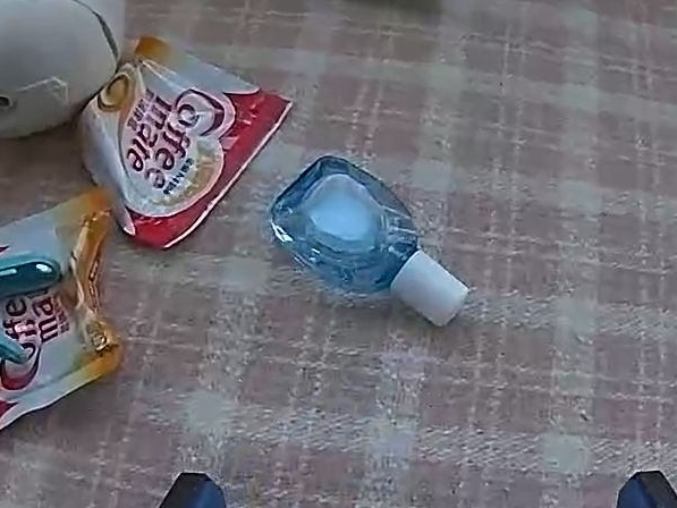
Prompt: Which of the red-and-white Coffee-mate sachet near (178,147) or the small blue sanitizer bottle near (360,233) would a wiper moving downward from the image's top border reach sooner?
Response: the red-and-white Coffee-mate sachet

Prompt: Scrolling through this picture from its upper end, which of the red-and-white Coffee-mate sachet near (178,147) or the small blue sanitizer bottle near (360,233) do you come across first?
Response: the red-and-white Coffee-mate sachet

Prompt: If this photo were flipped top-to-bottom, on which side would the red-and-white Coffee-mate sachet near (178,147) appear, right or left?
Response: left

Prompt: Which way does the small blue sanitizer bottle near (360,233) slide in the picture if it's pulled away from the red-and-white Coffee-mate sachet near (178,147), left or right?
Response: right

